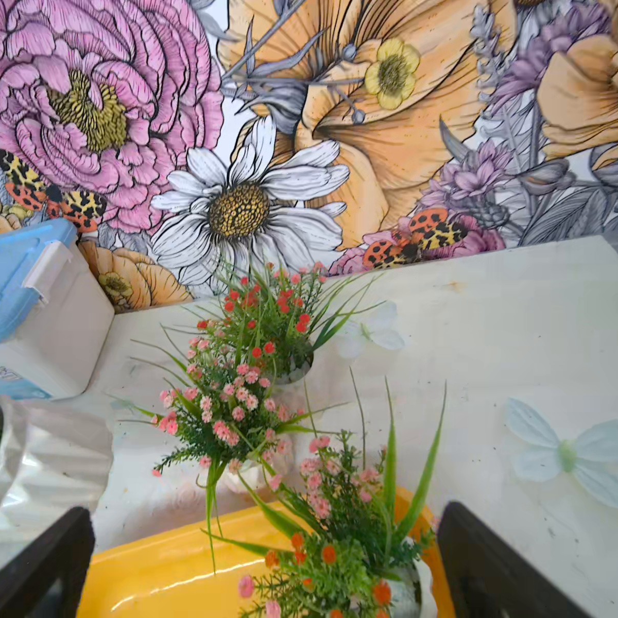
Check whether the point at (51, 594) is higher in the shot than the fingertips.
no

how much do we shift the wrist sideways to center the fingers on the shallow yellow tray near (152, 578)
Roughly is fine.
left 11 centimetres

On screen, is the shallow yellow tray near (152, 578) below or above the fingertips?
below

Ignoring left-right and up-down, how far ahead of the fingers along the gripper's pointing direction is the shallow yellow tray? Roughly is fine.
roughly 14 centimetres

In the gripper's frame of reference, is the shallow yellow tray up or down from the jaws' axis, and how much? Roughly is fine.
down 28 centimetres

